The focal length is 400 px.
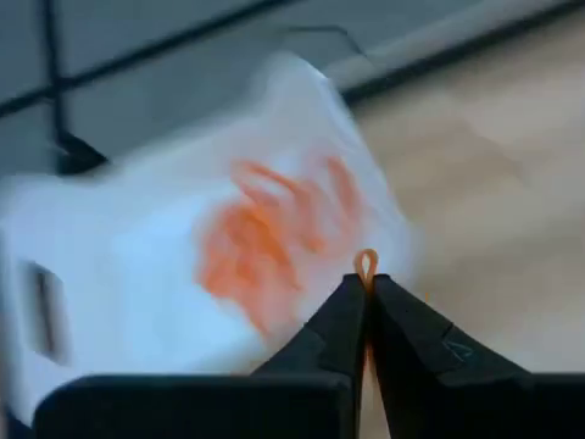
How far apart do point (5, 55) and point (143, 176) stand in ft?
6.32

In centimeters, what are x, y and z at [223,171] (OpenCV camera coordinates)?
(-4.9, -3.5, 29.4)

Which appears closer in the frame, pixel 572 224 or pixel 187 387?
pixel 187 387

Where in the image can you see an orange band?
[363,265]

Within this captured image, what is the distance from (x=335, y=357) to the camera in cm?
6.2

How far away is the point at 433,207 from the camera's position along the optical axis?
0.26 m

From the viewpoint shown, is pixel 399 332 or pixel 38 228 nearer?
pixel 399 332

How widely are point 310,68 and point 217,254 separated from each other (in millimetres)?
138

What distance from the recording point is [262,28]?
1.48 metres

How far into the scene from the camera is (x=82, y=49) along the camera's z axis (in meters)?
1.65

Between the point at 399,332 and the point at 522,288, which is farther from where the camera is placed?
the point at 522,288

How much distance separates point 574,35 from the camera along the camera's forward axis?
0.881ft

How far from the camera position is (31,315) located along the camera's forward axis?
222mm

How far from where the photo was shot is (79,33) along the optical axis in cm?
168.3

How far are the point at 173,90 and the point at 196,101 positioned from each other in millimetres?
111

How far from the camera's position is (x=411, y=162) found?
268mm

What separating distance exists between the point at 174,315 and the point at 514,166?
24.9 cm

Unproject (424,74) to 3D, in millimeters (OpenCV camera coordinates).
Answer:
(98, -107, 284)
